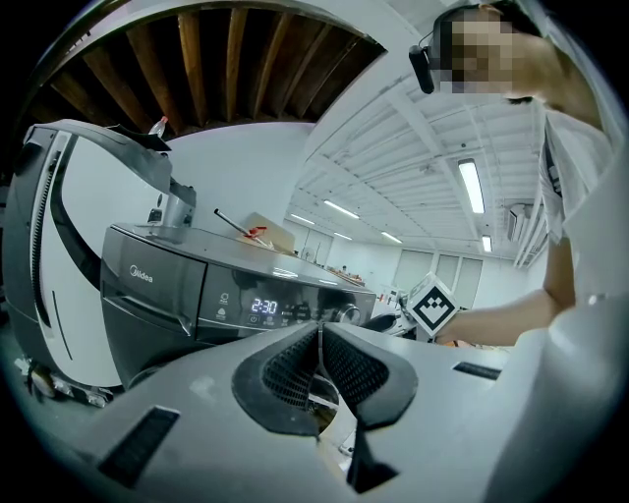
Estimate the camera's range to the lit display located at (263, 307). Maybe 22.5 cm.
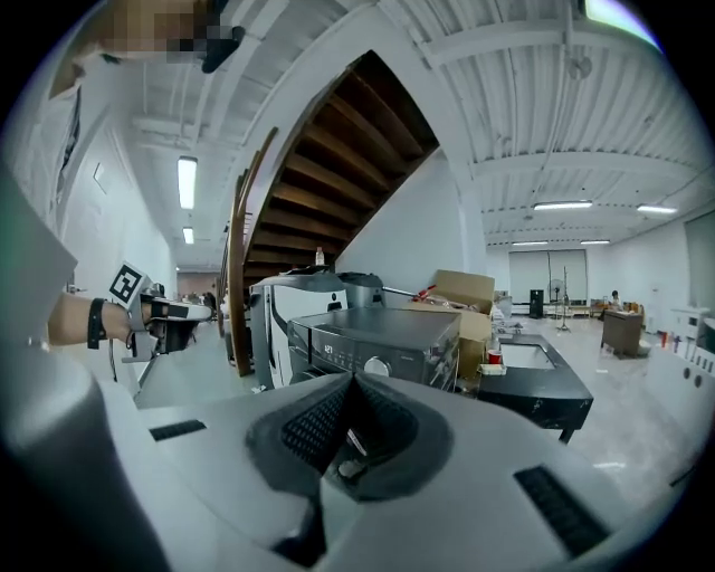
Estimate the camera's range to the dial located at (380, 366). Maybe 36.2 cm.
